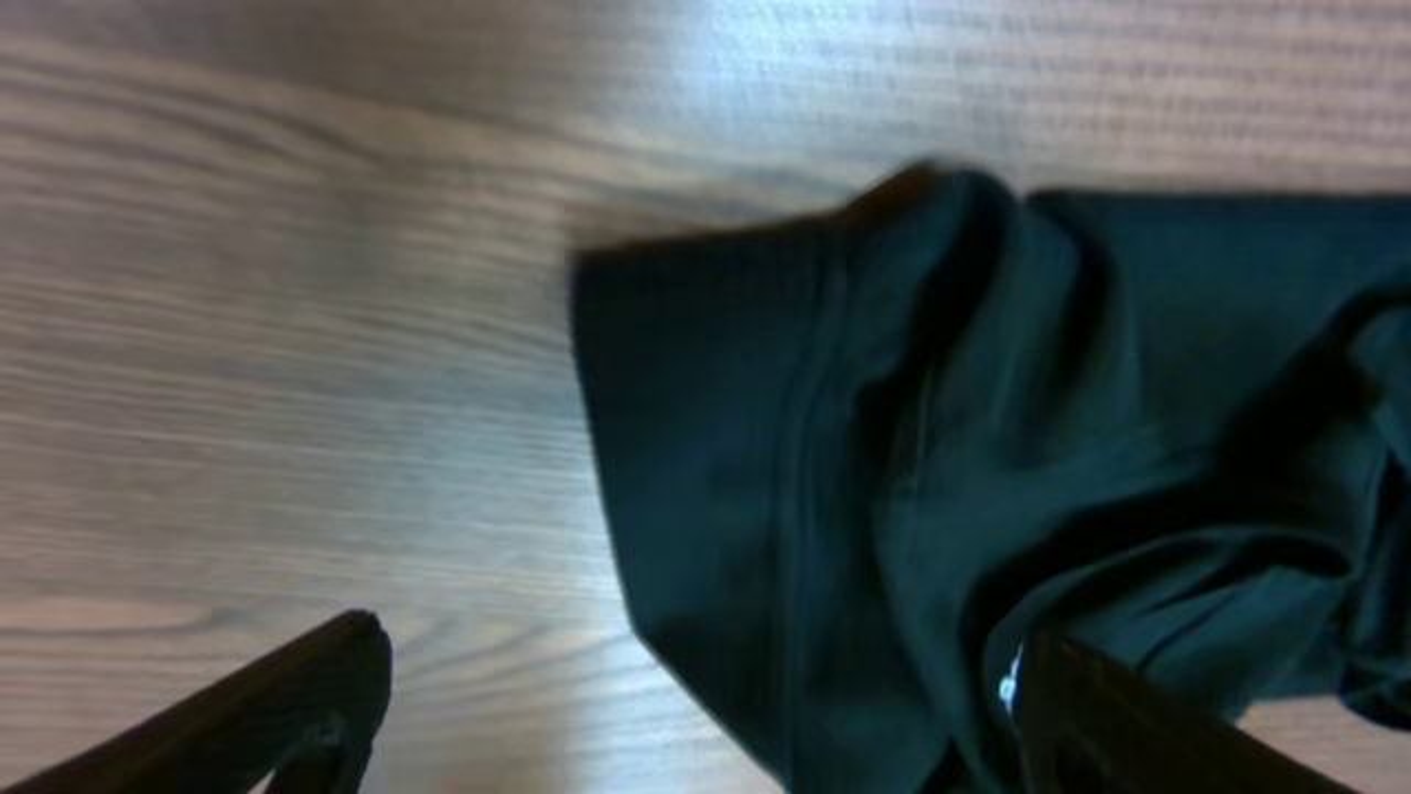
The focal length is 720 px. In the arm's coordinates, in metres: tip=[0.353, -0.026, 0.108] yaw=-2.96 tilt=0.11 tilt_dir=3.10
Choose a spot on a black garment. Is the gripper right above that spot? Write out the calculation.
Black garment: pixel (982, 417)
Spot straight below the gripper: (662, 340)
Offset right in the picture ~ 0.087 m
Offset up in the picture ~ -0.021 m
Picture right, in the arm's axes = (cos(yaw), sin(yaw)) = (cos(-2.96), sin(-2.96)) = (-0.984, -0.181)
Picture up, in the arm's axes = (-sin(yaw), cos(yaw)) = (0.181, -0.984)
Move = offset right * picture right + offset up * picture up = 0.087 * (-0.984, -0.181) + (-0.021) * (0.181, -0.984) = (-0.089, 0.005) m
Goal = tip + move = (0.353, -0.026) + (-0.089, 0.005) = (0.264, -0.021) m
Length of the move = sqrt((-0.089)**2 + 0.005**2) = 0.089 m
Lined up (within 0.02 m)? 0.089 >= 0.02, so no
